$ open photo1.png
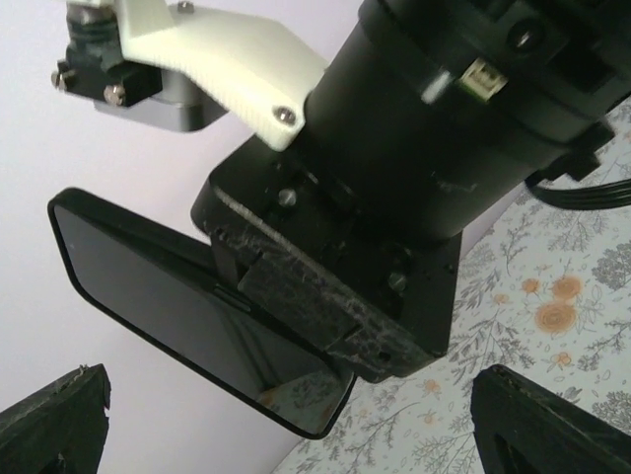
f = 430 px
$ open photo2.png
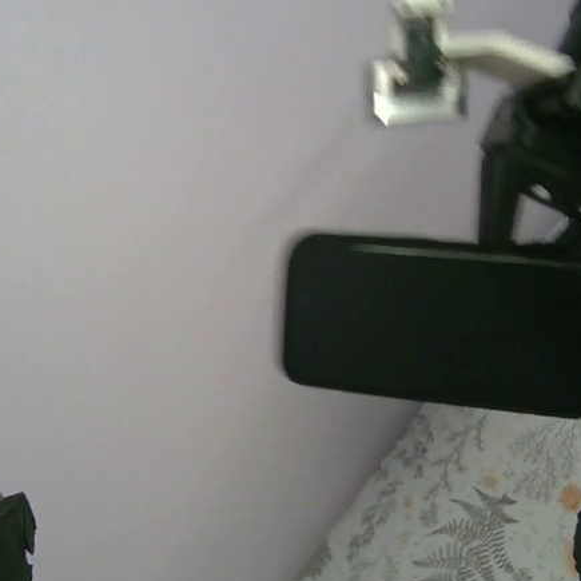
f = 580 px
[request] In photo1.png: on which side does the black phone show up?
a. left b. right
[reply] a.
